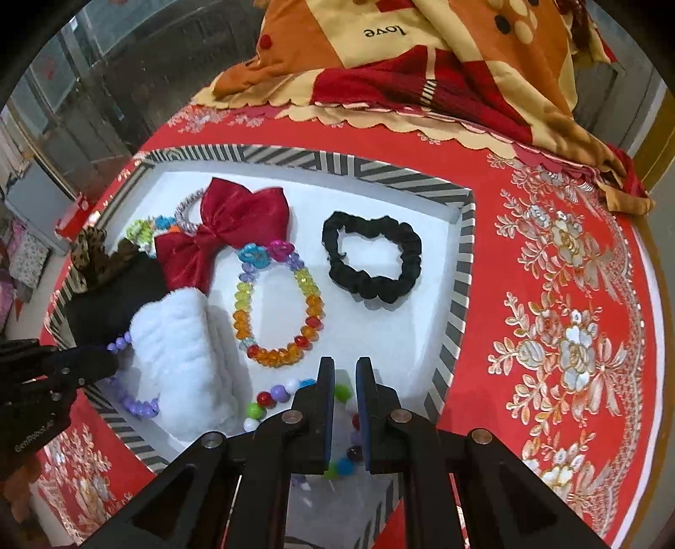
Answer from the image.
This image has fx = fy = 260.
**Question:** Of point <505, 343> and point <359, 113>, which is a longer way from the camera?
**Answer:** Point <359, 113>.

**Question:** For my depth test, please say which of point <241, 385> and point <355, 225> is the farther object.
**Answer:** Point <355, 225>.

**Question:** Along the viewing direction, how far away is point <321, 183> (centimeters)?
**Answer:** 18.6 cm.

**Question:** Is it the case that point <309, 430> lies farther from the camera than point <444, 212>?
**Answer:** No.

